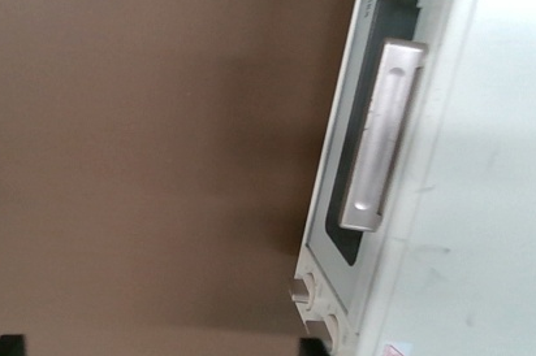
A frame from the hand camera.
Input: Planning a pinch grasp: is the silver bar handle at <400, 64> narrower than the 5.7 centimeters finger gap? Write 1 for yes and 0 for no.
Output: 1
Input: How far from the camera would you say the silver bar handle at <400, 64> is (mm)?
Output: 326 millimeters
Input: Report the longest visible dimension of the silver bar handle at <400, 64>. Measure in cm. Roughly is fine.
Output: 13 centimeters
